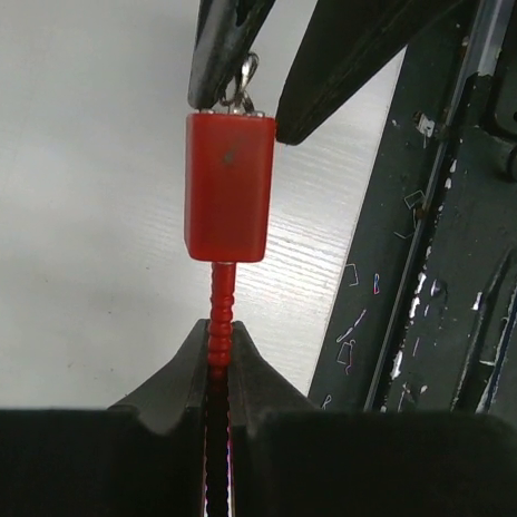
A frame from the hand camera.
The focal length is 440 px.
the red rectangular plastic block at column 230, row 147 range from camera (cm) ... 9
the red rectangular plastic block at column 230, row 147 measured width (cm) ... 2
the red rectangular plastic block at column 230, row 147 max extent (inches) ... 1
